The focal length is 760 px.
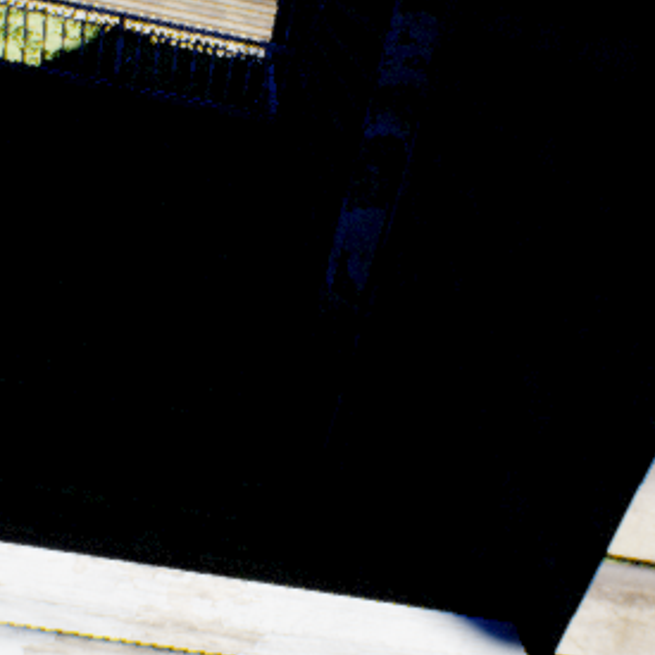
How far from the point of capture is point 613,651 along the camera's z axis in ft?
4.88

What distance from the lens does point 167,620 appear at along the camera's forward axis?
56.8 inches

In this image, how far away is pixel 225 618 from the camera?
1.45 meters

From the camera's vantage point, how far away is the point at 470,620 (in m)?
1.62

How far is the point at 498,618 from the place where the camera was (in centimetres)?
172
